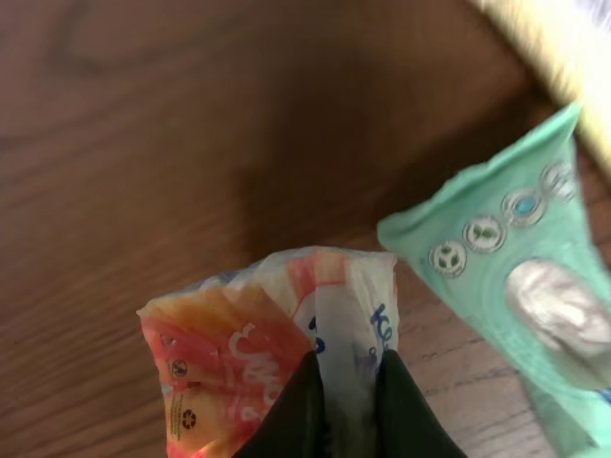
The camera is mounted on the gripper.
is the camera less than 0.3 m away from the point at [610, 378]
yes
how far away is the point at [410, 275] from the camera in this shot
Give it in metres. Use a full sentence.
The distance from the camera to the point at [410, 275] is 0.172 m.
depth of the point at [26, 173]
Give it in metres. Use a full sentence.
In camera coordinates, the point at [26, 173] has a depth of 0.228 m.
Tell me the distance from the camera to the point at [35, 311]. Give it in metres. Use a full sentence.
The distance from the camera to the point at [35, 311] is 0.225 m.
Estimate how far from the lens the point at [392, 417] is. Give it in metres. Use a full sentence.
The distance from the camera to the point at [392, 417] comes out to 0.063 m.
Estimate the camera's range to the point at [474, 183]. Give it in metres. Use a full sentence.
The estimated depth of the point at [474, 183] from the camera is 0.140 m.
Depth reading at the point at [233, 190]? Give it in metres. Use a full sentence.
In this image, the depth of the point at [233, 190] is roughly 0.195 m.
